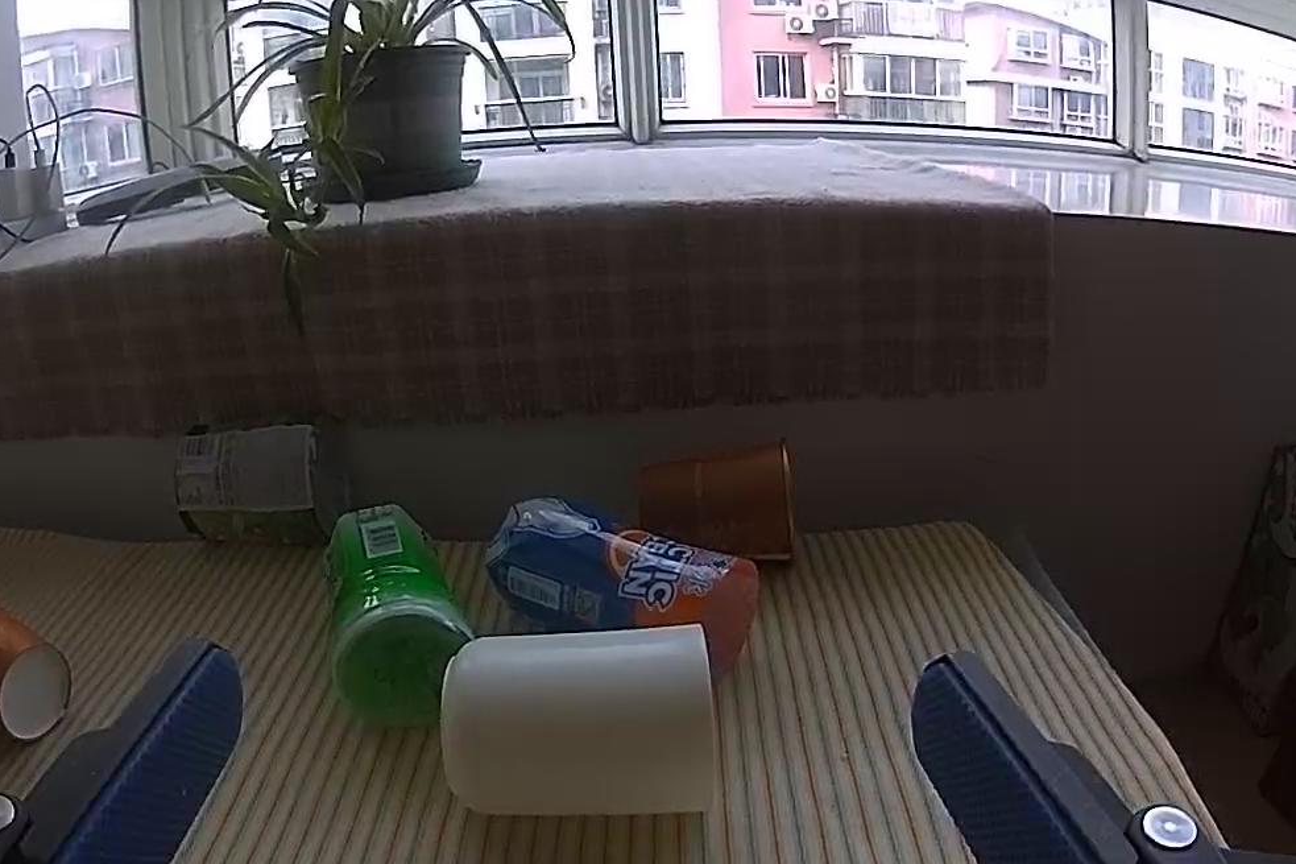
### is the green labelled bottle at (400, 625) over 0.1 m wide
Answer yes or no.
No.

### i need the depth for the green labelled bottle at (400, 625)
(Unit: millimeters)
Around 326 mm.

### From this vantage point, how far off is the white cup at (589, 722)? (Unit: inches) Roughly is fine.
The depth is 10 in.

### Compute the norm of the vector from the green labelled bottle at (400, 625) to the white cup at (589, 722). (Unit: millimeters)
Straight line: 100 mm.

